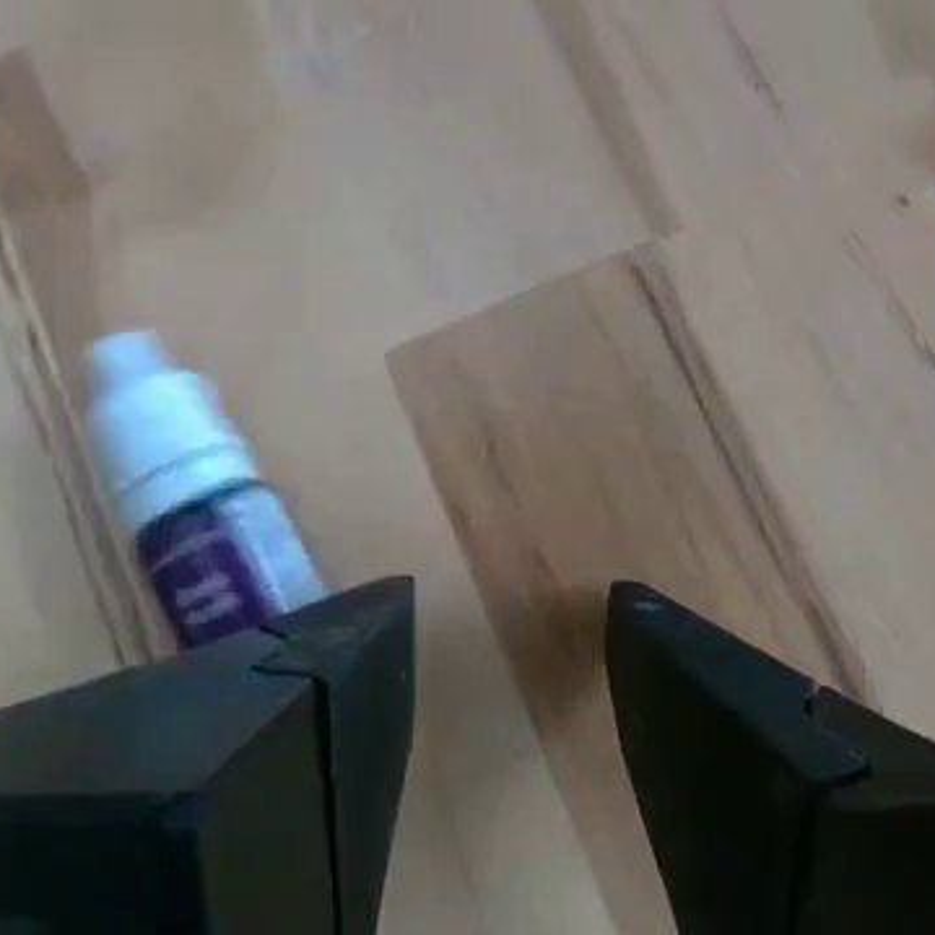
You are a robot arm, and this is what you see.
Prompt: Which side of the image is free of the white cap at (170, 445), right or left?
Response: right

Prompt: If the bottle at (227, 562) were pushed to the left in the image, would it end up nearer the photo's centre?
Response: no

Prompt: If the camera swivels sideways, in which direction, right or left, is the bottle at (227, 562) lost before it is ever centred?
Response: right

